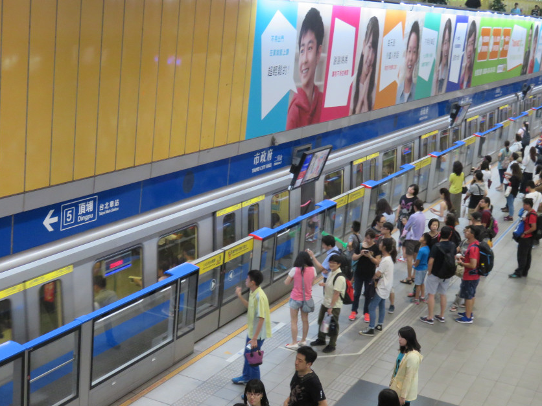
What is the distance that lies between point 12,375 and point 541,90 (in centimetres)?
3408

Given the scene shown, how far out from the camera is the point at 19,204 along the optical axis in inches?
263

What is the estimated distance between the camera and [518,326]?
9.93 meters

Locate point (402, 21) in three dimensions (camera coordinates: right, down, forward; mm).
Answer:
(2968, -4083, 15701)

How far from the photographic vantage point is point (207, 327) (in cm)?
898

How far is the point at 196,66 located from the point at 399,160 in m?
9.22

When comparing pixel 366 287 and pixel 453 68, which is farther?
pixel 453 68

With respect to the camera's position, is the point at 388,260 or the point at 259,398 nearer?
the point at 259,398

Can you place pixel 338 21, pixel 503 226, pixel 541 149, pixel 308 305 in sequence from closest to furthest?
pixel 308 305, pixel 338 21, pixel 503 226, pixel 541 149

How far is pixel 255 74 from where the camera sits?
10534 mm

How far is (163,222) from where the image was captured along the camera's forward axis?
8899mm

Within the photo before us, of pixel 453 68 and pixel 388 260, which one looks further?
pixel 453 68

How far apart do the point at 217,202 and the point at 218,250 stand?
890mm

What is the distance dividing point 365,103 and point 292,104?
10.6 ft

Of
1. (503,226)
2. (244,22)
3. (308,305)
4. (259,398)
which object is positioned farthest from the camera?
(503,226)

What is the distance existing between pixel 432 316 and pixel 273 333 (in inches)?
90.2

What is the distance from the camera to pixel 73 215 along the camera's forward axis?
7.49 meters

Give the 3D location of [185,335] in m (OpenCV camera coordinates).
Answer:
(-1.02, 1.59, 8.30)

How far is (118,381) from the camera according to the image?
7274mm

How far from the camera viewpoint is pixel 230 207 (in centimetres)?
1038

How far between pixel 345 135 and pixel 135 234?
6.94 m

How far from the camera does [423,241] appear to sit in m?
9.77

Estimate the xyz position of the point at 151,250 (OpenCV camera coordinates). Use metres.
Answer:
(-1.49, 0.60, 8.67)
